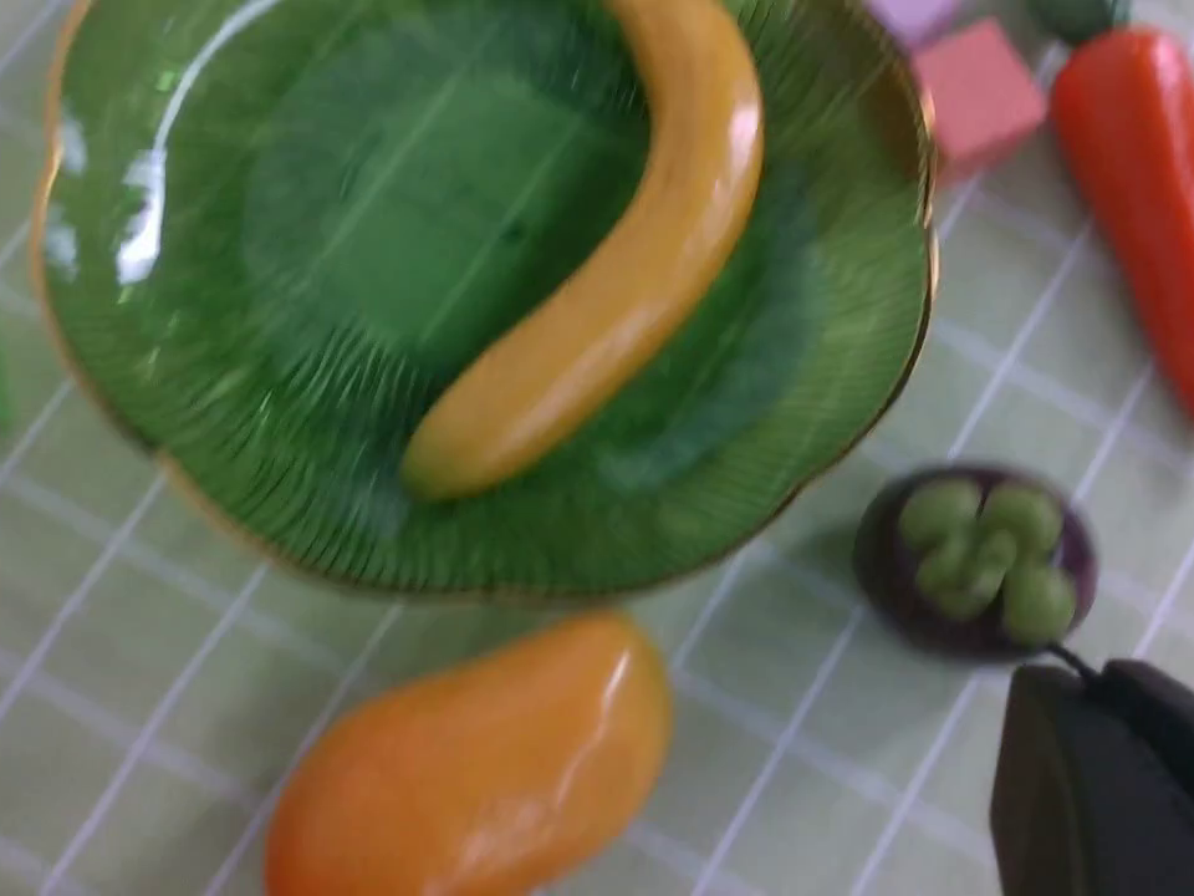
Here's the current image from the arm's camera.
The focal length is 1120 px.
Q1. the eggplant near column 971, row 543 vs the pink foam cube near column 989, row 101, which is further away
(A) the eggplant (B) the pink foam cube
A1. (B)

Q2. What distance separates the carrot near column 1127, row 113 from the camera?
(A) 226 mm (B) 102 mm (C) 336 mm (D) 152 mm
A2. (C)

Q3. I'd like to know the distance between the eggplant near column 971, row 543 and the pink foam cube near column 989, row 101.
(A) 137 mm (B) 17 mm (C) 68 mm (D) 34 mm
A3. (A)

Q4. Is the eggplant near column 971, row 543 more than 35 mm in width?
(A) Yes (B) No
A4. (A)

